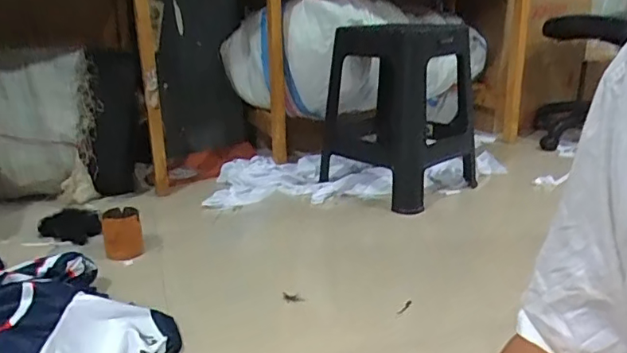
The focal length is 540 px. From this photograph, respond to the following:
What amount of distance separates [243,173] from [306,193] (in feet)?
0.656

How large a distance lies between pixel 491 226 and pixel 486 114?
0.730 metres

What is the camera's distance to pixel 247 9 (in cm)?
171.1

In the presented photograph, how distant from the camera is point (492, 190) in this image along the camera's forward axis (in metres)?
1.685

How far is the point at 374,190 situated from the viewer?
1538 mm

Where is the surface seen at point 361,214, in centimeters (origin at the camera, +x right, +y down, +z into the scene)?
(13.0, 10.2, 145.3)

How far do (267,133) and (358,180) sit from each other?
0.367 metres

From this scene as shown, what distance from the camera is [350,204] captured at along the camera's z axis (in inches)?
58.51

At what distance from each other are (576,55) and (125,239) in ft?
6.276

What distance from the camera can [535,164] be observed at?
80.38 inches

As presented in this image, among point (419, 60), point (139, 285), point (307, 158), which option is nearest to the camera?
point (139, 285)

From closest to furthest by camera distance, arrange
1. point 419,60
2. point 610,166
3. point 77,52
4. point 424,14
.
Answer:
point 610,166
point 77,52
point 419,60
point 424,14

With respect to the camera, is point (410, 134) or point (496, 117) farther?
point (496, 117)

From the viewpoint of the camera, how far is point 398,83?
4.740 ft

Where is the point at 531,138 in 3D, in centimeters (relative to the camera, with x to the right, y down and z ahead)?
(83.4, -14.5, 206.8)

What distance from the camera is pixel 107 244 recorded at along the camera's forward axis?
1.113m

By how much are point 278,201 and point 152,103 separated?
1.386 feet

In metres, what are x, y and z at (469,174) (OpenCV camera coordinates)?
(0.458, -0.006, 1.589)

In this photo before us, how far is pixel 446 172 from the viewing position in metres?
1.641

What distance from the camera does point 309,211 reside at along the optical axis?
1458 mm

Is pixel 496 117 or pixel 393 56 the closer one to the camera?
pixel 393 56

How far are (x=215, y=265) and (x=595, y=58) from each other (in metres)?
2.007

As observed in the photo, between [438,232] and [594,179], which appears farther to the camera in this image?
[438,232]
